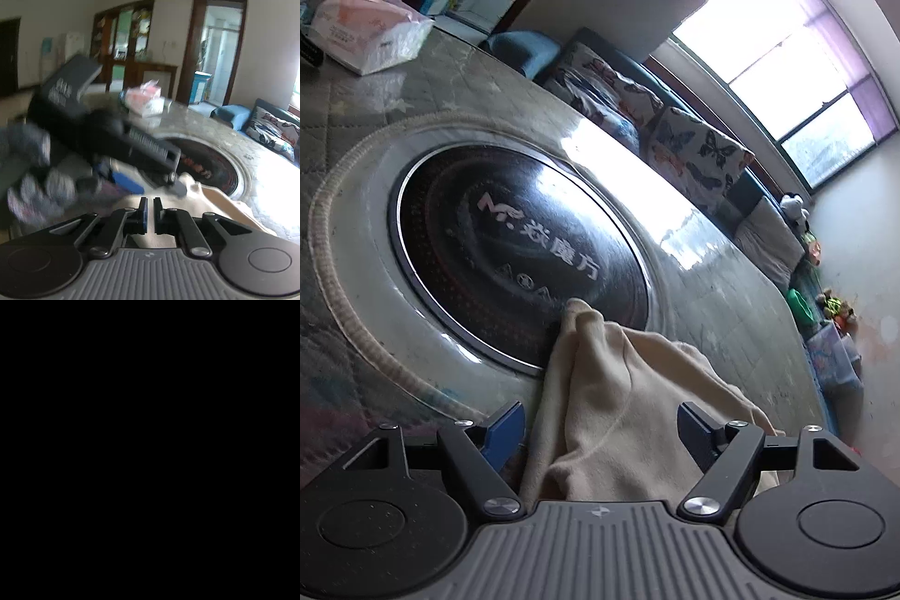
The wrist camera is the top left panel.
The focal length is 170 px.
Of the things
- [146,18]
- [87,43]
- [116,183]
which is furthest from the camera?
[87,43]

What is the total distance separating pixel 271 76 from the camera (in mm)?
1503

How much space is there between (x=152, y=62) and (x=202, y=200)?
2.571 meters

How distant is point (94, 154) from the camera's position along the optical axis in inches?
5.72

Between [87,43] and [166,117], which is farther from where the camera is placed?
[87,43]

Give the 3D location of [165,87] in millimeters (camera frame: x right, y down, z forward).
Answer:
(245, -986, 2595)

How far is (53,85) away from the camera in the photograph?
115mm

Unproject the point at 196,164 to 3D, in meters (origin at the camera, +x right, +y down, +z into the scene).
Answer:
(0.099, 0.032, 0.360)

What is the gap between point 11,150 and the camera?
0.338 feet

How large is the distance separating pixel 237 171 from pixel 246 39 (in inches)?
82.64

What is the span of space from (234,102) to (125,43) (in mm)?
3436

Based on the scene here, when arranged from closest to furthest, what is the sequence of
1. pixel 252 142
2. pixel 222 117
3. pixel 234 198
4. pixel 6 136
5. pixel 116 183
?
pixel 6 136
pixel 116 183
pixel 234 198
pixel 252 142
pixel 222 117

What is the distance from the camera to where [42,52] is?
3066 millimetres

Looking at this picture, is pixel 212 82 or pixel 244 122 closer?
pixel 244 122

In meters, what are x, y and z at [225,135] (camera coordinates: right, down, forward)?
(0.250, -0.051, 0.530)

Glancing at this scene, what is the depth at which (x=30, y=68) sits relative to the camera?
10.163 ft

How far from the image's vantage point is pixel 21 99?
2.832 metres

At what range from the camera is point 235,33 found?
3.068 m

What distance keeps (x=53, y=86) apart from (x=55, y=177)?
0.072m

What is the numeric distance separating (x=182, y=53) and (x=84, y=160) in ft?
8.644

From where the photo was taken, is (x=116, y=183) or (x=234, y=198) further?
(x=234, y=198)

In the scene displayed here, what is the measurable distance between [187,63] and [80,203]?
8.478ft

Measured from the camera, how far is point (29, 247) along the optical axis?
4.7cm
